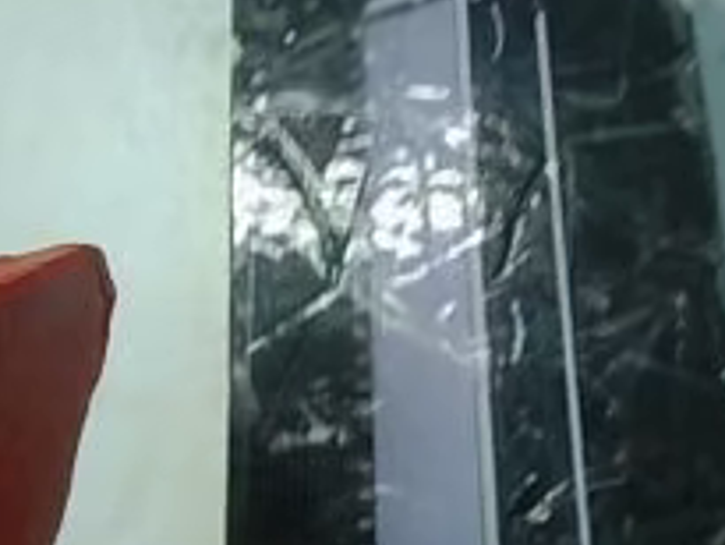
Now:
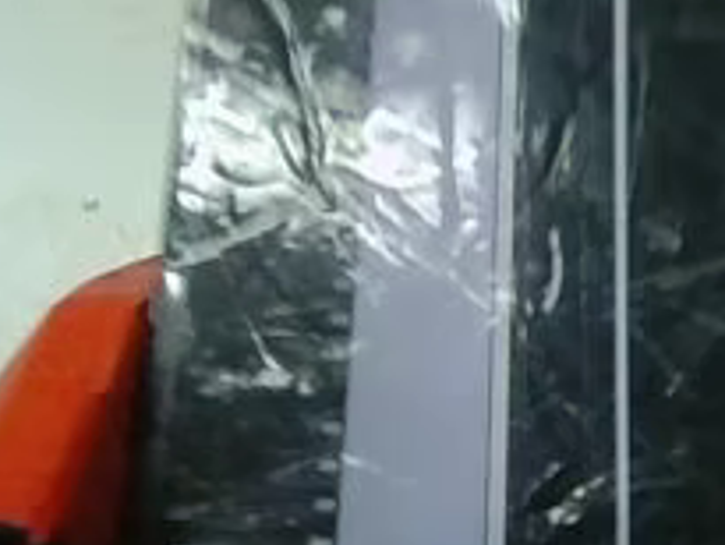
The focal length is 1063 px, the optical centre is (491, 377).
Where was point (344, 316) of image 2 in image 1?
moved
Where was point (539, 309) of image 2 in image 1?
moved
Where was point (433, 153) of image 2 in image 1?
moved
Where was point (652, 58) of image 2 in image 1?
moved
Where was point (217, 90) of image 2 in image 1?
moved
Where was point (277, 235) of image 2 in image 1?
moved
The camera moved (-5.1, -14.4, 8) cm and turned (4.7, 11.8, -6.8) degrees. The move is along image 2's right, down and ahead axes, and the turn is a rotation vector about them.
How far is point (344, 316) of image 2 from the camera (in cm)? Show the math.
In image 1: it moved, so can't triangulate
Estimated depth ≈ 10.1 cm
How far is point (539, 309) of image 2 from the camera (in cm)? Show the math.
In image 1: it moved, so can't triangulate
Estimated depth ≈ 10.0 cm
